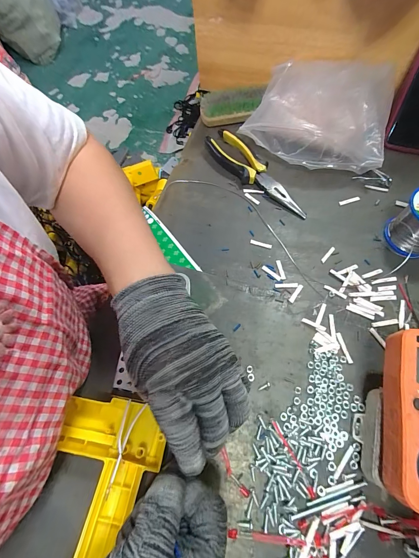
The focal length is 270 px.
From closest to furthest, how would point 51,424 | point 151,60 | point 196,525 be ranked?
point 196,525
point 51,424
point 151,60

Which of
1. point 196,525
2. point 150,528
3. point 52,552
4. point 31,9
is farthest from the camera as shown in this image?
point 31,9

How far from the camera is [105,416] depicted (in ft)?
0.934

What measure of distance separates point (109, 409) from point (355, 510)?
0.788 ft

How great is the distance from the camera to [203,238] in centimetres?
36.8

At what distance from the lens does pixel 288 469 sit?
25.6cm

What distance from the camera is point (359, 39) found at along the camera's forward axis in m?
0.358

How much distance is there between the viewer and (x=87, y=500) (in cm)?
26.2

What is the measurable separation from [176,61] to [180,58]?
5.3 centimetres

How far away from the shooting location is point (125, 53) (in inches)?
85.43

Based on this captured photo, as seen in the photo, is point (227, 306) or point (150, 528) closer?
point (150, 528)

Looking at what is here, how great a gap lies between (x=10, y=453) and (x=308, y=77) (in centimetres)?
52.7

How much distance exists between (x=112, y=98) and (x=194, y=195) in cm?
189.5

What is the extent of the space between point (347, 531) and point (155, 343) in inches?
9.04

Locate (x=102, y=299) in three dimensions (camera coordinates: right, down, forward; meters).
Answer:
(-0.159, 0.028, 0.428)

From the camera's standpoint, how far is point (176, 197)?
397mm

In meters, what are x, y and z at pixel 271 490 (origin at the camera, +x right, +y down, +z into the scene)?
(0.057, 0.187, 0.252)

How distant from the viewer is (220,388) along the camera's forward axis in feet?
0.618

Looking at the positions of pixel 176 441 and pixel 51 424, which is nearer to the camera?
pixel 176 441

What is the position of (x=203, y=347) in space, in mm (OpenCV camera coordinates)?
(-3, 45, 187)

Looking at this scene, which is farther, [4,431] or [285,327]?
[285,327]

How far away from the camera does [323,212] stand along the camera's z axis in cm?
37.2

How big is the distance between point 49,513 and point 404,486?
29.0 cm
